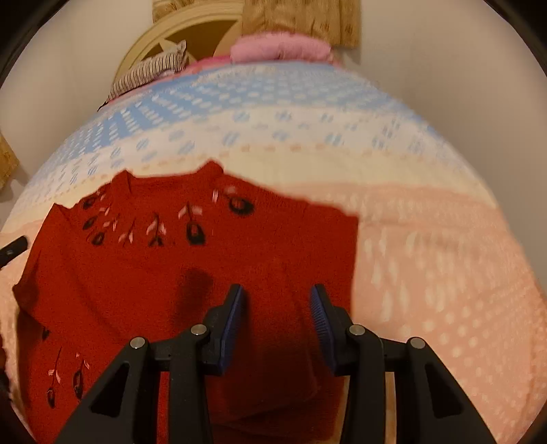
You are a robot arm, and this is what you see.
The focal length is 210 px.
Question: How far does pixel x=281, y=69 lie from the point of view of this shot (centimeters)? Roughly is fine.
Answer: 62 cm

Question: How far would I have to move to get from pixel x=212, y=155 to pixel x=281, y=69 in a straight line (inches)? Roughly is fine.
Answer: 26 in

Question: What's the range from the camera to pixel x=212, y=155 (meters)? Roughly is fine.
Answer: 0.25 m

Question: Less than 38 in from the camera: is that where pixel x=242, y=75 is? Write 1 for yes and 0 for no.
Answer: 1

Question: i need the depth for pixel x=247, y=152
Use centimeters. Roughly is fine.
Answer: 24 cm

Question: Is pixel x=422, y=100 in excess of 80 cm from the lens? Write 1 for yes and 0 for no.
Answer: 1

